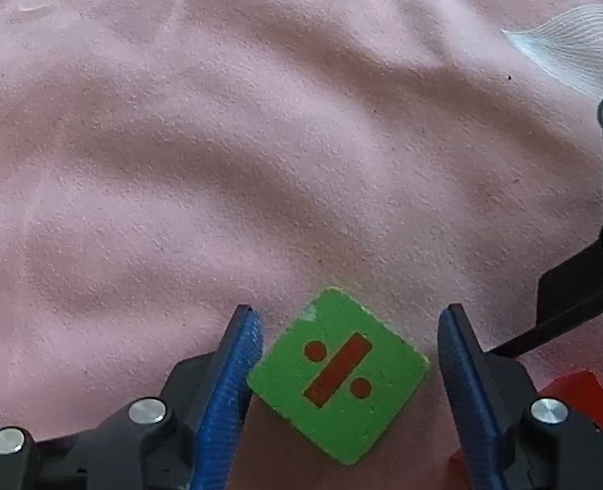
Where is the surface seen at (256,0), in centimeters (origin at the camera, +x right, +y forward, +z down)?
(-1.6, 14.8, -8.1)

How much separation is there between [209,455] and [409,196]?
8.6 cm

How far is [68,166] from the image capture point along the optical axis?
138mm

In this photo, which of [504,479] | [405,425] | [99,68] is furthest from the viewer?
[99,68]

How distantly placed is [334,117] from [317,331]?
6.6cm

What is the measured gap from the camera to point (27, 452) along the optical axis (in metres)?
0.069

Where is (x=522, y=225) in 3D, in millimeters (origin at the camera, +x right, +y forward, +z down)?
(62, 126, -5)

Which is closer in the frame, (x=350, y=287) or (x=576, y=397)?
(x=576, y=397)

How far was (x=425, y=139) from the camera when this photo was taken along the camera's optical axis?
13.5cm

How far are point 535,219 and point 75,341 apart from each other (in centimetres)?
13.3

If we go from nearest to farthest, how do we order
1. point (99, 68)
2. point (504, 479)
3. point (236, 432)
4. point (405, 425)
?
point (504, 479)
point (236, 432)
point (405, 425)
point (99, 68)

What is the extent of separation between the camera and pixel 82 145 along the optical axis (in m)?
0.140

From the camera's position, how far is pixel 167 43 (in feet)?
0.481

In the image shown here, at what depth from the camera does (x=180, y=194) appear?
134 mm

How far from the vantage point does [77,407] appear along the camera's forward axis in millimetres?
119

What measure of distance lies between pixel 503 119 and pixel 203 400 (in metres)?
0.112

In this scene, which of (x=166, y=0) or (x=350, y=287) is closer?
(x=350, y=287)

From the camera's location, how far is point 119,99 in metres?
0.142

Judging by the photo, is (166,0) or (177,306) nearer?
(177,306)

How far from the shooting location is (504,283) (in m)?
0.124

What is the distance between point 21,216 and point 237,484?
100 mm

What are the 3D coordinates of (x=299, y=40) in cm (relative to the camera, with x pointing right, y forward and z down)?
(-0.2, 14.4, -6.4)

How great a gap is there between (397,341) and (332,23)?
0.334 feet
